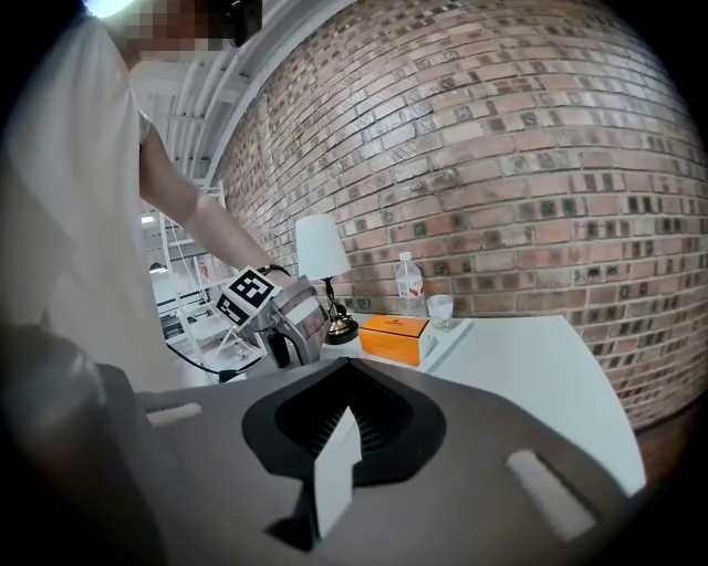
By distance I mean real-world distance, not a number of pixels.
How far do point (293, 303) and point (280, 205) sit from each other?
90.8 centimetres

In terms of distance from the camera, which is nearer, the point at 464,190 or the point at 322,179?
the point at 464,190

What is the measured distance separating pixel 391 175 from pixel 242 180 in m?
1.46

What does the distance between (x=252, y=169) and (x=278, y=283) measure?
1.39m

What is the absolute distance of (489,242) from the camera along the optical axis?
0.38 metres

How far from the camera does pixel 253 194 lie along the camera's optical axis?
44.17 inches

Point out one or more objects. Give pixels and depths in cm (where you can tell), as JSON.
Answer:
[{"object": "orange box", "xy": [403, 335], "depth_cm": 35.2}, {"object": "glass", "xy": [440, 308]}, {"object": "brick wall", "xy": [532, 166]}, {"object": "water bottle", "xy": [407, 285]}]

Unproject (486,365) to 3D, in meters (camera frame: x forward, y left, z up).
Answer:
(0.284, -0.287, -0.190)

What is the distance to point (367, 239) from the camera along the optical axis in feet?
2.03

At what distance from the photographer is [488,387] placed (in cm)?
23.1

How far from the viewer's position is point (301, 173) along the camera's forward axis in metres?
0.76

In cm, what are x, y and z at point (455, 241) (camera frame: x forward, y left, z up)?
(43.8, -29.3, 10.7)

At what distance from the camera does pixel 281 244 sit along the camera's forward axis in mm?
990

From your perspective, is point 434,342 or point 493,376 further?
point 434,342

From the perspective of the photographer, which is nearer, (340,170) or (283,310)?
(283,310)

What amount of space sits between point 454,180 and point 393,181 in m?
0.20

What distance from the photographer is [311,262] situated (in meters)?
0.49

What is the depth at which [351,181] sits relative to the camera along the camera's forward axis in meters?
0.61
